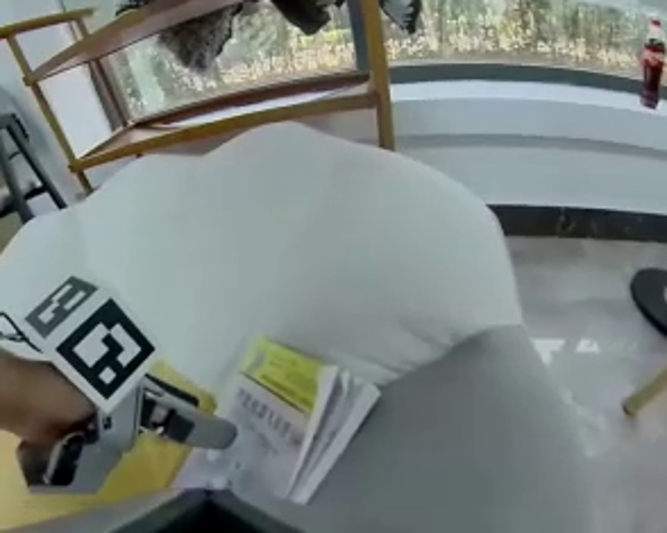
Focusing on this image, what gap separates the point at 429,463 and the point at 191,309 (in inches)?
14.57

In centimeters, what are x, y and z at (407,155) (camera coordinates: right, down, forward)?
(20.0, -29.0, 94.5)

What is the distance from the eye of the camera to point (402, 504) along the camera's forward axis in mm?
197

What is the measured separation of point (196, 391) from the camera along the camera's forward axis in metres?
0.433

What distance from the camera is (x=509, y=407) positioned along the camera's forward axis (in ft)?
0.751

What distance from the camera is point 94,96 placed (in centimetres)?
99.9

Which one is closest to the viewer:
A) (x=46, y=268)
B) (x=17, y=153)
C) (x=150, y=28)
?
(x=46, y=268)

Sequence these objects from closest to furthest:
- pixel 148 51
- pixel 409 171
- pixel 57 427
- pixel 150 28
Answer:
pixel 57 427 → pixel 409 171 → pixel 150 28 → pixel 148 51

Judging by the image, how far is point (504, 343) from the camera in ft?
0.890

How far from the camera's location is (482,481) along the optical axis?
0.642ft

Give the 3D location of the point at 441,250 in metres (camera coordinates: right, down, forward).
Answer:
(0.096, -0.015, 0.321)

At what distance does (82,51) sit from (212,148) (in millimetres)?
305

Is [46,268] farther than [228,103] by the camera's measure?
No

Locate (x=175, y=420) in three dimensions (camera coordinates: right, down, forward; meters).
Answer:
(-0.127, 0.131, 0.248)

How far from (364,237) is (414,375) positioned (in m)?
0.144

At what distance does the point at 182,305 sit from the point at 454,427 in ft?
1.276

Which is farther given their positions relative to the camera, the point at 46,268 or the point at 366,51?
the point at 366,51

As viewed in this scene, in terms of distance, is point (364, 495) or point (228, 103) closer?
point (364, 495)

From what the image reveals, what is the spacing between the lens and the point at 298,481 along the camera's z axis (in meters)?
0.226

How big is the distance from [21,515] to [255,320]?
14.74 inches

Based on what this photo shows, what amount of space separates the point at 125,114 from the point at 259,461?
55.51 inches

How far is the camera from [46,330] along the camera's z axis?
17.0cm

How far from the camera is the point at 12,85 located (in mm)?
749
